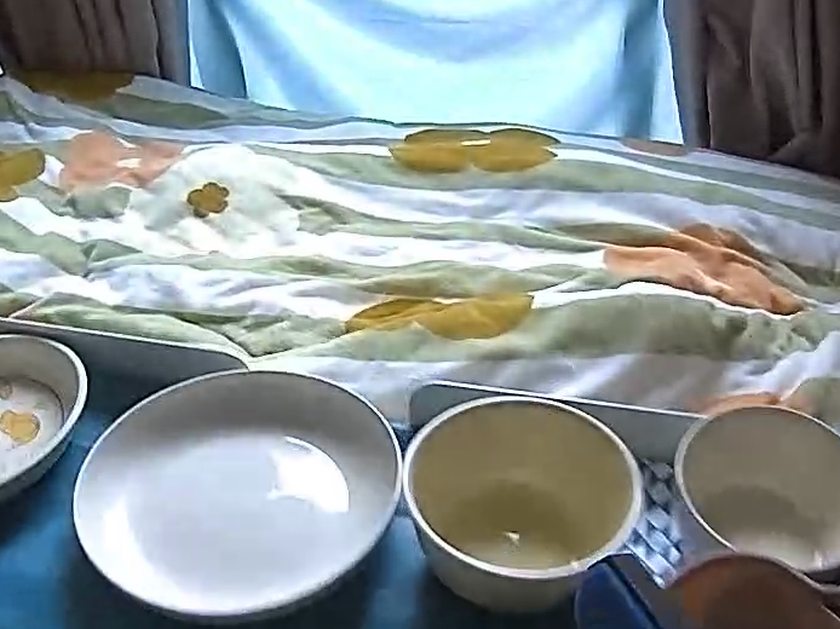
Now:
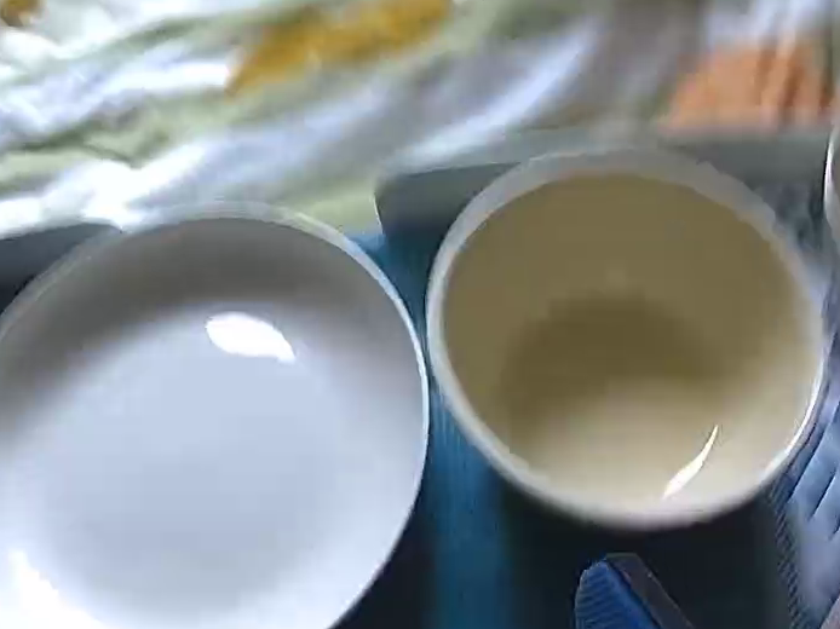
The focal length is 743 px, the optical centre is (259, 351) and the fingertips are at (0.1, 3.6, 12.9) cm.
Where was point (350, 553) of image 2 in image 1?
[320, 571]
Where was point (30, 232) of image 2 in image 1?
[195, 351]
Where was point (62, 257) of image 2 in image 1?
[207, 374]
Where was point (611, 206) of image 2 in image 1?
[537, 425]
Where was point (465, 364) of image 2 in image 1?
[422, 490]
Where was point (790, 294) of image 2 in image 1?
[629, 500]
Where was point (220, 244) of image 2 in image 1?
[309, 396]
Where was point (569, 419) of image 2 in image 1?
[480, 549]
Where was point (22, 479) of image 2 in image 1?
[129, 483]
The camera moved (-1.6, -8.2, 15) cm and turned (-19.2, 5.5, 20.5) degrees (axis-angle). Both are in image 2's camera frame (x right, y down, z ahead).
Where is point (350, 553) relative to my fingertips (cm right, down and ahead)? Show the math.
In image 1: (320, 571)
Lens distortion: small
With the camera's turn undone = (320, 571) rotated by (19.2, -5.5, -20.5) degrees = (275, 299)
Shift in y = 299 - 553 = -254 px
Pixels from centre = 299 - 351 = -52 px
Depth = (focal length · move down - pixels from centre · move ahead) / shift = (743 · (-8.2) - (-52) · 15) / (-254) = (-6092.6 - (-780)) / (-254) = -5312.6 / (-254) = 20.9 cm
Right of the camera ≈ 2.6 cm
Down from the camera ≈ 5.9 cm
Offset = (right, down, depth) - fingertips = (2.6, 5.9, 20.9) - (0.1, 3.6, 12.9) = (2.5, 2.3, 8.0) cm
Would the fingertips close on that exact spot? no
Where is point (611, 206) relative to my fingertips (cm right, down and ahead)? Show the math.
In image 1: (537, 425)
Lens distortion: large, but it has little effect on this depth
With the camera's turn undone = (537, 425) rotated by (19.2, -5.5, -20.5) degrees = (433, 87)
Shift in x = 433 - 611 = -178 px
Pixels from centre = 433 - 259 = 174 px
Depth = (focal length · move right - pixels from centre · move ahead) / shift = (743 · (-1.6) - 174 · 15) / (-178) = (-1188.8 - 2610) / (-178) = -3798.8 / (-178) = 21.3 cm
Right of the camera ≈ 11.1 cm
Down from the camera ≈ -4.6 cm
Offset = (right, down, depth) - fingertips = (11.1, -4.6, 21.3) - (0.1, 3.6, 12.9) = (11.0, -8.2, 8.4) cm
Would the fingertips close on that exact spot? no
